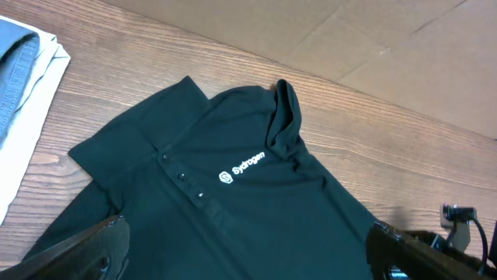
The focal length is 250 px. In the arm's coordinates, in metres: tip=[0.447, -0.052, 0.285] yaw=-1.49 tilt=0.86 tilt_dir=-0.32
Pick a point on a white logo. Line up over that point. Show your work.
White logo: pixel (225, 176)
Where the gripper would land: (159, 224)
Offset right in the picture ~ 0.092 m
Offset up in the picture ~ 0.074 m
Picture right, in the arm's axes = (cos(yaw), sin(yaw)) = (cos(-1.49), sin(-1.49)) = (0.081, -0.997)
Picture up, in the arm's axes = (-sin(yaw), cos(yaw)) = (0.997, 0.081)
Move = offset right * picture right + offset up * picture up = 0.092 * (0.081, -0.997) + 0.074 * (0.997, 0.081) = (0.081, -0.086) m
Target = tip + move = (0.447, -0.052) + (0.081, -0.086) = (0.528, -0.138) m
Length of the move = sqrt(0.081**2 + (-0.086)**2) = 0.118 m
Lined up to begin with (within 0.02 m)? 0.118 >= 0.02, so no
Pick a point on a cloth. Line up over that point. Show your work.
Cloth: pixel (238, 211)
Where the gripper would land: (159, 224)
Offset right in the picture ~ 0.118 m
Offset up in the picture ~ 0.021 m
Picture right, in the arm's axes = (cos(yaw), sin(yaw)) = (cos(-1.49), sin(-1.49)) = (0.081, -0.997)
Picture up, in the arm's axes = (-sin(yaw), cos(yaw)) = (0.997, 0.081)
Move = offset right * picture right + offset up * picture up = 0.118 * (0.081, -0.997) + 0.021 * (0.997, 0.081) = (0.030, -0.116) m
Target = tip + move = (0.447, -0.052) + (0.030, -0.116) = (0.477, -0.168) m
Length of the move = sqrt(0.030**2 + (-0.116)**2) = 0.120 m
Lined up to begin with (within 0.02 m)? 0.120 >= 0.02, so no
